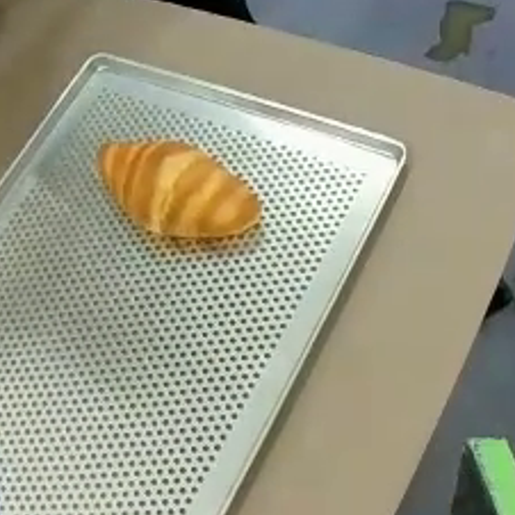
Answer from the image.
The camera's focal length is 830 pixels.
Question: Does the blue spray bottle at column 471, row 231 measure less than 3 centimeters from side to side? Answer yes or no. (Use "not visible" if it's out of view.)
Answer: not visible

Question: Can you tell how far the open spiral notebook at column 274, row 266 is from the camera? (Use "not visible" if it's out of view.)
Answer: not visible

Question: Width across the golden croissant at column 176, row 192, please. (Use "not visible" if it's out of view.)
Answer: 7.6 centimeters

Question: Point to a perforated metal tray. (Use "not visible" if it's out of view.)
Answer: column 92, row 386

